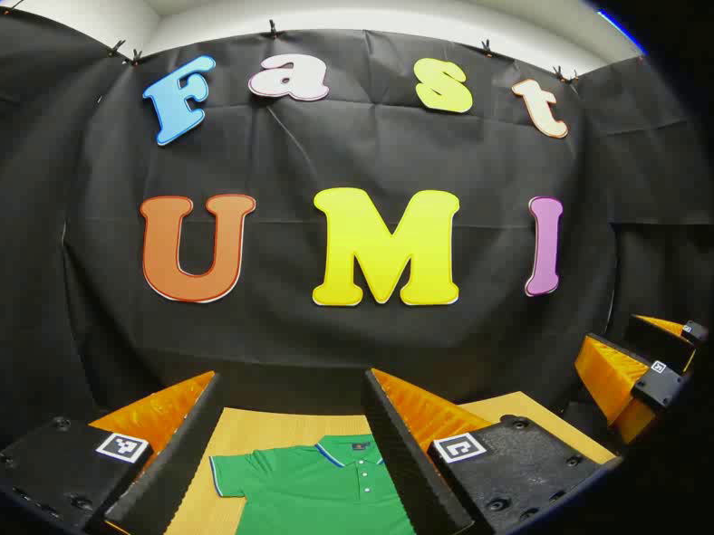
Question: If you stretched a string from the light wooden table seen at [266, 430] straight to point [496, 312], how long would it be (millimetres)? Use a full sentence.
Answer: The distance separating the light wooden table seen at [266, 430] and point [496, 312] is roughly 628 mm.

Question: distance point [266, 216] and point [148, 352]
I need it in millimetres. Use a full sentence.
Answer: The distance separating point [266, 216] and point [148, 352] is roughly 494 mm.

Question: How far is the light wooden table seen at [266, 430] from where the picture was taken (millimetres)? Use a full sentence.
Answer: The light wooden table seen at [266, 430] has a depth from the camera of 536 mm.

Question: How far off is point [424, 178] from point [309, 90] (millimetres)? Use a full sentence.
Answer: Going straight from point [309, 90] to point [424, 178] covers 421 mm.

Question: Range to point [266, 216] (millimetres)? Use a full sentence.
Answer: Point [266, 216] appears at a camera distance of 609 mm.

